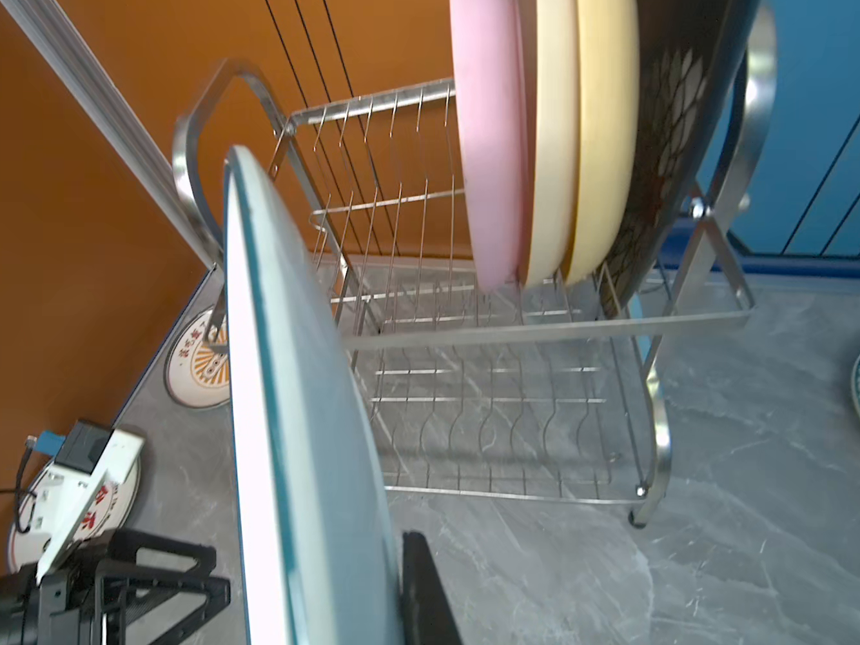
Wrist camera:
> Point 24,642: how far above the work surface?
0.276m
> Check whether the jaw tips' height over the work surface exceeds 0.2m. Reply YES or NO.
YES
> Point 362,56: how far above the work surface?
0.304m
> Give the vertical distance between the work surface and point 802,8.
0.291m
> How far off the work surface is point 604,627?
0.000m
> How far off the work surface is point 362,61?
0.298m
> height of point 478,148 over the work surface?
0.406m
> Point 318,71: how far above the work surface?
0.293m
